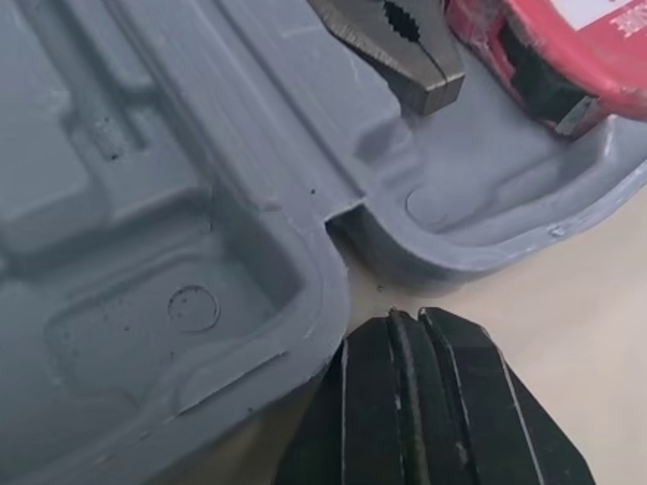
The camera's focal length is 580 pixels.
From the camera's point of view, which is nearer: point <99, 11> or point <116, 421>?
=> point <116, 421>
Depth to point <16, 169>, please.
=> 0.091 m
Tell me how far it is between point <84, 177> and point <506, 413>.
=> 0.069 m
